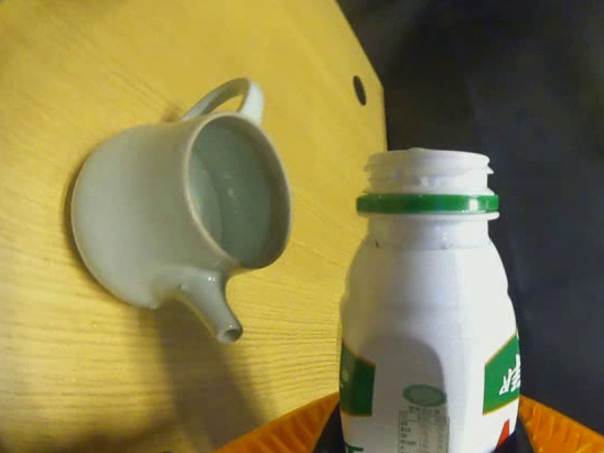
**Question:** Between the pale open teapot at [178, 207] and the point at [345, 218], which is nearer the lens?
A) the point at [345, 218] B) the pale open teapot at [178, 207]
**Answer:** B

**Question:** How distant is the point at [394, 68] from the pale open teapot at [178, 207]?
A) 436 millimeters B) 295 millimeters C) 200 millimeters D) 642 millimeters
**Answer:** D

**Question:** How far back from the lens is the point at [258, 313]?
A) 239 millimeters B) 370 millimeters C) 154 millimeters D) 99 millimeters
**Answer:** A

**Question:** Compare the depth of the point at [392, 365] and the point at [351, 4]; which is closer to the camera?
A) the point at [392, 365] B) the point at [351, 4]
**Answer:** A

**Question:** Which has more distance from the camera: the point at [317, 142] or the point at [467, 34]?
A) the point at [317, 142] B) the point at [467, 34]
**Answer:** B

